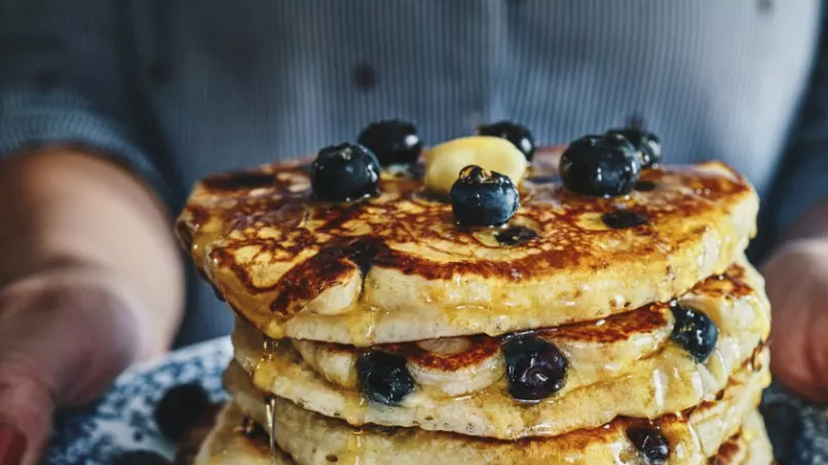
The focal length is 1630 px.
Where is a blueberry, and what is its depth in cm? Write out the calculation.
Position in the image: (599, 165)
Edge pixels: (558, 166), (639, 165)
Size in the image = √((639 − 558)² + (166 − 165)²) = 81 px
True size ≈ 1.8 cm
Depth = focal length × true size ÷ size in the image = 1630 × 1.8 ÷ 81 = 36.2 cm
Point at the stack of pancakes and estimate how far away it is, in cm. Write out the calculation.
Position in the image: (440, 400)
Edge pixels: (226, 376), (756, 404)
Size in the image = √((756 − 226)² + (404 − 376)²) = 531 px
True size ≈ 11.0 cm
Depth = focal length × true size ÷ size in the image = 1630 × 11.0 ÷ 531 = 33.8 cm
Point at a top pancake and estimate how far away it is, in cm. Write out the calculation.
Position in the image: (452, 263)
Edge pixels: (197, 263), (752, 234)
Size in the image = √((752 − 197)² + (263 − 234)²) = 556 px
True size ≈ 11.4 cm
Depth = focal length × true size ÷ size in the image = 1630 × 11.4 ÷ 556 = 33.4 cm
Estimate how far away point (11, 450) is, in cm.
37.4
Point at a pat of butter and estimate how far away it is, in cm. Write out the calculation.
Position in the image: (472, 155)
Edge pixels: (426, 167), (523, 154)
Size in the image = √((523 − 426)² + (167 − 154)²) = 98 px
True size ≈ 2.2 cm
Depth = focal length × true size ÷ size in the image = 1630 × 2.2 ÷ 98 = 36.6 cm
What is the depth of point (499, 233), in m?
0.34
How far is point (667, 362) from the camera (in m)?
0.34
